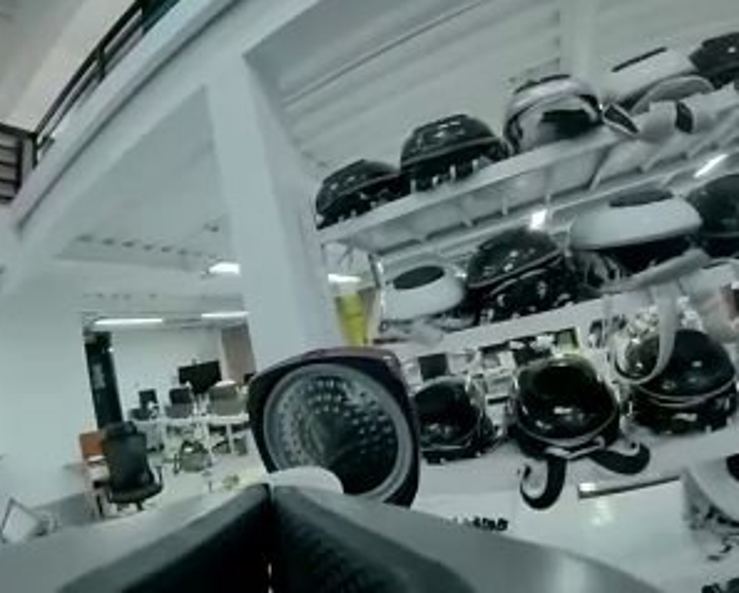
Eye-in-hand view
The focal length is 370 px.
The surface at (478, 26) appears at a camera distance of 1.85 m.
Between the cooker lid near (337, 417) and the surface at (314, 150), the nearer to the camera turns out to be the cooker lid near (337, 417).
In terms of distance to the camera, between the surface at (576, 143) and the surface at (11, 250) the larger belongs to the surface at (11, 250).
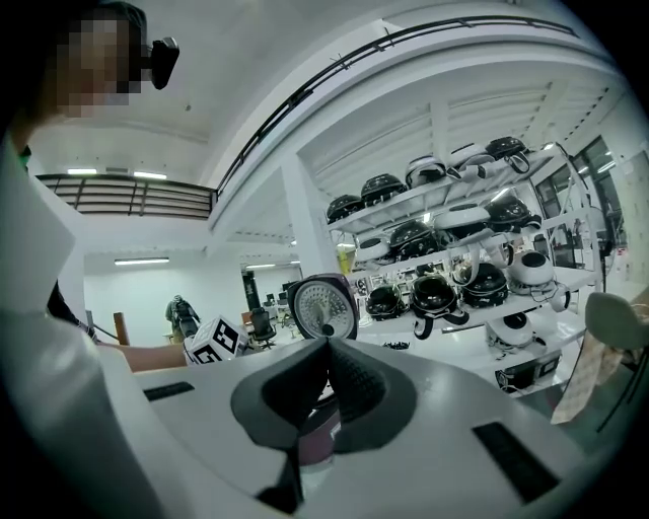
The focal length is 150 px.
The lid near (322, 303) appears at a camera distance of 0.52 m.
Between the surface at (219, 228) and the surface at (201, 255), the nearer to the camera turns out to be the surface at (219, 228).
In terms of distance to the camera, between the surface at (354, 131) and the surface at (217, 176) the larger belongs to the surface at (217, 176).
